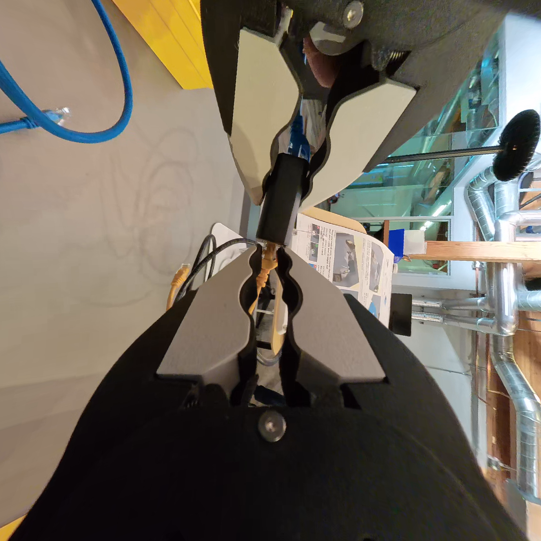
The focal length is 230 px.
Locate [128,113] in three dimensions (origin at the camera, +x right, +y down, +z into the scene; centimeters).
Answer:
(-15.1, -16.7, 24.2)

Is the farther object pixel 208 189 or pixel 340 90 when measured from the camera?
pixel 208 189

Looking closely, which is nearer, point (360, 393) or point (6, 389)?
point (360, 393)

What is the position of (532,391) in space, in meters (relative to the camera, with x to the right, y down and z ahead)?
(2.767, 1.280, 2.395)

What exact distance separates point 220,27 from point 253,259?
0.089 metres

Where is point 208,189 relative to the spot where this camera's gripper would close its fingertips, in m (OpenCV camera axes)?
(-0.130, -0.154, 0.321)

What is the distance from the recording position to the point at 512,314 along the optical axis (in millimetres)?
2364

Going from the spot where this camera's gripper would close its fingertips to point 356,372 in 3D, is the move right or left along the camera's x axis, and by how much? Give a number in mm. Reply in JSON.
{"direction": "right", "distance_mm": 24}

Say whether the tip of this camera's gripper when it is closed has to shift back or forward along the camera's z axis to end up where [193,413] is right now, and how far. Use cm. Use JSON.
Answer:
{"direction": "back", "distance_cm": 10.1}

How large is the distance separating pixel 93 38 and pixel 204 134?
0.208 m

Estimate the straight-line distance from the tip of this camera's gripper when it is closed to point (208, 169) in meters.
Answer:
0.395

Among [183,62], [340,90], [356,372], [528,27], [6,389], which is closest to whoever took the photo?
[356,372]

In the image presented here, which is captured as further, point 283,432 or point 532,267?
point 532,267

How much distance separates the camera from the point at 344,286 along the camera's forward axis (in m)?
0.525

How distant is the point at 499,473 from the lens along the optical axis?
2.767 metres

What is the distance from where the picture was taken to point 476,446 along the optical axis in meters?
3.328

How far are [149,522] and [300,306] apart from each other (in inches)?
2.59

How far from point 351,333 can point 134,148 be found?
373 millimetres

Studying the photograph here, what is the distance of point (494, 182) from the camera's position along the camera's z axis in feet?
9.737

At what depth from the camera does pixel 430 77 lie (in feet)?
0.270

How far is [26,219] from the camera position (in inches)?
8.46

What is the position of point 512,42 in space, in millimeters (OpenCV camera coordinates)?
(2721, -2559, 2550)

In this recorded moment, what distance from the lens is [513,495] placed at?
2.314 m

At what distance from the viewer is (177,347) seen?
0.071m

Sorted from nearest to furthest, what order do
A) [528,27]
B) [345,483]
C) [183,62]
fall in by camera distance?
1. [345,483]
2. [183,62]
3. [528,27]

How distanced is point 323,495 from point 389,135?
0.411 feet

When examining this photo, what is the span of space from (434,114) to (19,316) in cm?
34.3
